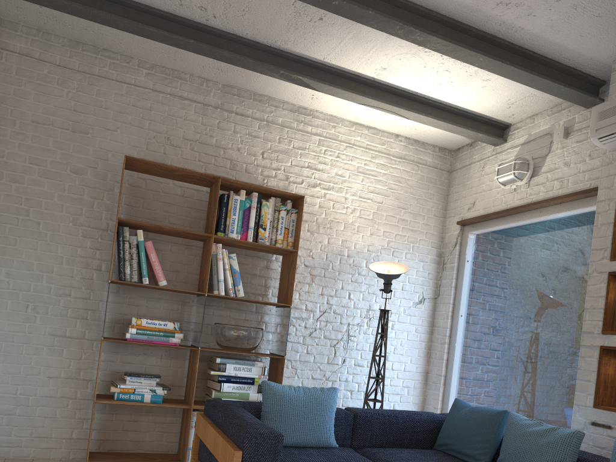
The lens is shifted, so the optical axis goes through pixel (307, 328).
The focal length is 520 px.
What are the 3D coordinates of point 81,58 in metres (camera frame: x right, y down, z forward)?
(-1.64, -1.96, 3.80)

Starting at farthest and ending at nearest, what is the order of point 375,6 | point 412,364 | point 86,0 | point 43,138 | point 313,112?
point 412,364 > point 313,112 > point 43,138 > point 86,0 > point 375,6

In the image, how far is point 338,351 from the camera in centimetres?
464

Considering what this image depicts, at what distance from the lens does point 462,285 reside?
4.71 metres

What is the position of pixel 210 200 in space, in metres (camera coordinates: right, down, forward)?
(-0.74, -0.98, 4.01)

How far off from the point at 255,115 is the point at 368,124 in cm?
104

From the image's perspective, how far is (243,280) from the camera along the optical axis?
14.1 feet

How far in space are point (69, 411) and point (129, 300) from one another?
923 mm

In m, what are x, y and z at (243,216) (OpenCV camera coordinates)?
(-0.49, -0.85, 3.94)

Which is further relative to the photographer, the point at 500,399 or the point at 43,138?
the point at 500,399

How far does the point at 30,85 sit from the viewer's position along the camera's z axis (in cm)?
369

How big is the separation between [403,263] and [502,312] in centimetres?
101

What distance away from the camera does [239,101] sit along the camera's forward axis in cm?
424

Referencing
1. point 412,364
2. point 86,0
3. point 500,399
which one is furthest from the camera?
point 412,364

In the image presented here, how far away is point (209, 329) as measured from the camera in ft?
13.8

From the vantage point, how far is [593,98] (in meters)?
3.47

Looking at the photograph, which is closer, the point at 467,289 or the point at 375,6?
the point at 375,6

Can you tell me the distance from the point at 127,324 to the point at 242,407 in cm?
121

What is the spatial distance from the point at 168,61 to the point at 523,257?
3117 mm

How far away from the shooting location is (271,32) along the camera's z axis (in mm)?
3406

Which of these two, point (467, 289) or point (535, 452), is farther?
point (467, 289)

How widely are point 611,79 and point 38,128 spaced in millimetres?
3820

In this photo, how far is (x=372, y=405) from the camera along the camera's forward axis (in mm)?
4777
